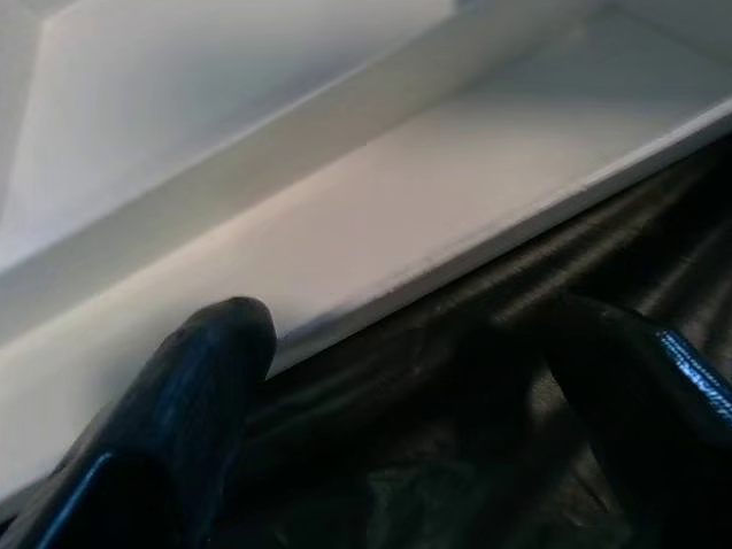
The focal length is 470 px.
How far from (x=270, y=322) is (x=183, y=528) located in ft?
0.146

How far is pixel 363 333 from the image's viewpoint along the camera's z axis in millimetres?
121

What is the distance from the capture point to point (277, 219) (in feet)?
0.484

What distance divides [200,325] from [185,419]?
0.019 m

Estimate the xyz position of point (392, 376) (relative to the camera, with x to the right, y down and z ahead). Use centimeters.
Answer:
(0.7, 2.5, 11.6)

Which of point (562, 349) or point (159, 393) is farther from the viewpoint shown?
point (562, 349)

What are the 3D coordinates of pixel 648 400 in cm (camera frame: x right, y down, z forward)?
(4.2, 1.9, 6.8)

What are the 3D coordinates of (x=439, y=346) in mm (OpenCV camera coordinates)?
(18, 18, 117)

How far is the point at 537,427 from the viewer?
10.8cm

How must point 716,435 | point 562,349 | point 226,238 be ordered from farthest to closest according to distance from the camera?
point 226,238, point 562,349, point 716,435

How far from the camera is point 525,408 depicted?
0.362 ft

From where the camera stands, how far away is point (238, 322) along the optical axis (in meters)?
0.084

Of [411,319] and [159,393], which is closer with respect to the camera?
[159,393]

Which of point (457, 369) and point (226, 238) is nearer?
point (457, 369)

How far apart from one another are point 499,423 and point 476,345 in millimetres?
19

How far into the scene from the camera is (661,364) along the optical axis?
68mm

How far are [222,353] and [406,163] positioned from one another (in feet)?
0.287

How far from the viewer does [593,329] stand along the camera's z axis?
0.273 feet

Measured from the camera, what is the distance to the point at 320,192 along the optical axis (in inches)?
5.79

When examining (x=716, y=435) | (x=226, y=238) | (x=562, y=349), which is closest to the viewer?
(x=716, y=435)

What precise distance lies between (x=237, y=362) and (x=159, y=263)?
0.337 ft

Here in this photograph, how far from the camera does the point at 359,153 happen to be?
5.83 inches

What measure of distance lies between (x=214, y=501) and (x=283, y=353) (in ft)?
0.151
